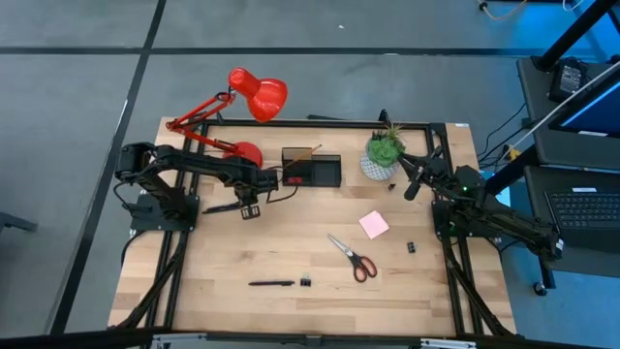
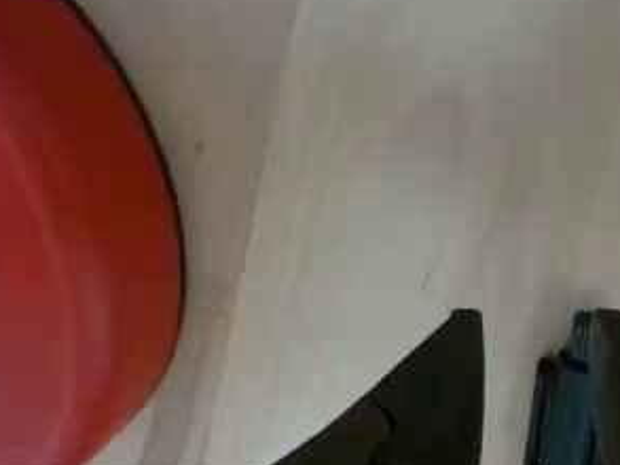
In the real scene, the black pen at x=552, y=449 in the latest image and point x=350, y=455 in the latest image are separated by 9.5 cm, point to point.
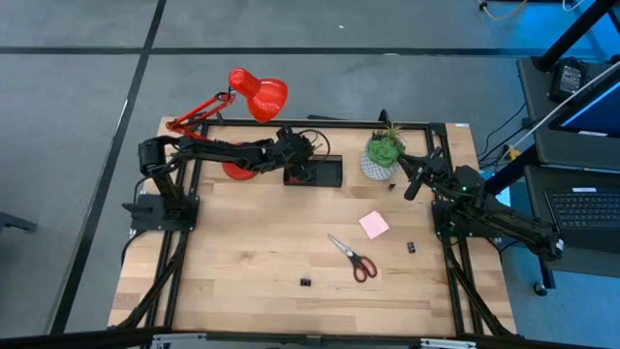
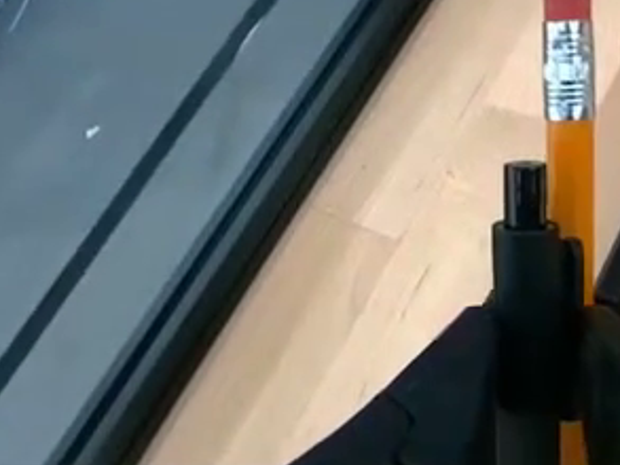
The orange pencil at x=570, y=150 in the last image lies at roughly 9.4 cm from the camera.
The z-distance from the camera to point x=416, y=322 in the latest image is 23.7 cm.
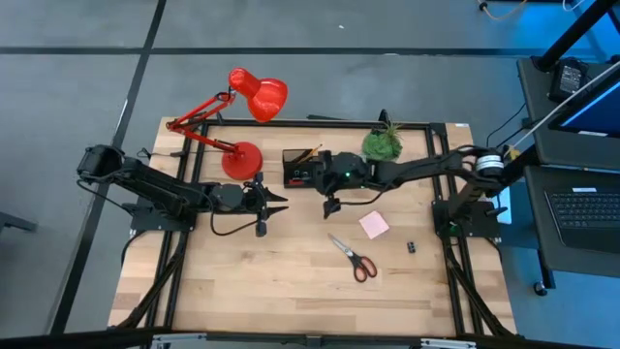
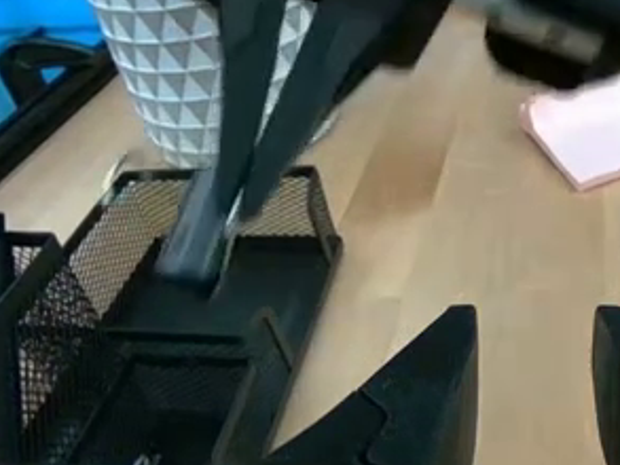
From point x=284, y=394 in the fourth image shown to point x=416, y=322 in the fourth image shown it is 5.4 cm.
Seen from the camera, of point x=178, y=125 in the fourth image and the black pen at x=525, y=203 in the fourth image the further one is point x=178, y=125 in the fourth image.
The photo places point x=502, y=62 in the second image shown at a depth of 12.1 cm.
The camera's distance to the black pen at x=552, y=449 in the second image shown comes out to 14.0 cm.
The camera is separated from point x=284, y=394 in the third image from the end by 25.2 cm.
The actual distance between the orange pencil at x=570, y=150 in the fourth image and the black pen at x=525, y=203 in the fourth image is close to 1.1 cm.
